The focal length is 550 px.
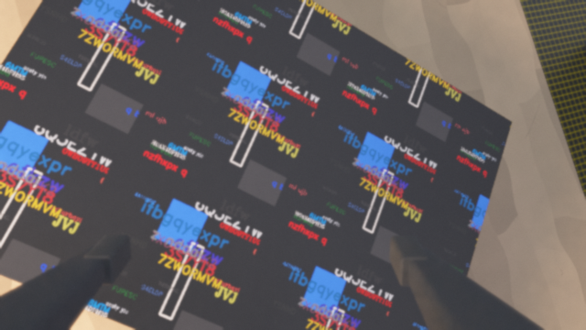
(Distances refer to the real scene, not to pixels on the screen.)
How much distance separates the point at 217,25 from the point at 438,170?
136mm

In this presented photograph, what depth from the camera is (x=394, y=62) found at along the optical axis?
29.3 centimetres

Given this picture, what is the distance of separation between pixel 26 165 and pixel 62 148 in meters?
0.02

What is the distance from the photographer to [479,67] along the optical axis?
408 millimetres

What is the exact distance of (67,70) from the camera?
0.770ft

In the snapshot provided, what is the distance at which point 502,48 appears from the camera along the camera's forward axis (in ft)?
1.38

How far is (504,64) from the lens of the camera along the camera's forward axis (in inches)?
16.42

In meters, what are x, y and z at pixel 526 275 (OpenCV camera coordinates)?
(0.166, 0.078, 0.390)

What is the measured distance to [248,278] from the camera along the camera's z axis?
0.25 m

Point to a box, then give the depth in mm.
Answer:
(235,162), 253 mm

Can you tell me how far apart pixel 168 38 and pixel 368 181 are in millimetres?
119

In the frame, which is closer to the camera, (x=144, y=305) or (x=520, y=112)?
(x=144, y=305)

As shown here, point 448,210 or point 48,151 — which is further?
point 448,210

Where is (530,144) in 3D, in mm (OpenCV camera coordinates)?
(179, -15, 412)

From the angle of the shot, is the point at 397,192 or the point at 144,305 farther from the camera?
the point at 397,192

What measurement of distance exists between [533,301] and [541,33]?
48.15 inches

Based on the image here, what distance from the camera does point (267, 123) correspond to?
0.26 meters

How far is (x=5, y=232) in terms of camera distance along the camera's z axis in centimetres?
21.6
